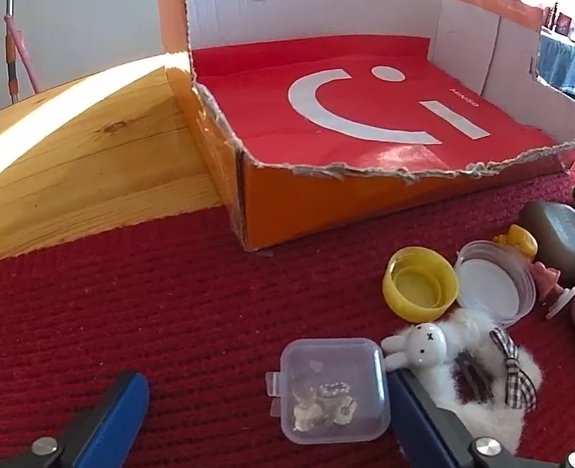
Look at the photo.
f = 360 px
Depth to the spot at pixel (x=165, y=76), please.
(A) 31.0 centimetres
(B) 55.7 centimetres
A
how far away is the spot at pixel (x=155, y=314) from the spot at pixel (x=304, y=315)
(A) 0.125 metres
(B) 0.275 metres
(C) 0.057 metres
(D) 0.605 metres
C
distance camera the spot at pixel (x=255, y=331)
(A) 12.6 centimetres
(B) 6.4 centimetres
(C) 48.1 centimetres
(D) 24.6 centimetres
A
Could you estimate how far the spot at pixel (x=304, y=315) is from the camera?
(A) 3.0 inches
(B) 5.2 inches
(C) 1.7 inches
B
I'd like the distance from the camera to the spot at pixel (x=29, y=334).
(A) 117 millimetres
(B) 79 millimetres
A
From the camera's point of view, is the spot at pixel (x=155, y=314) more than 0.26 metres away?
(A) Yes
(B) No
B
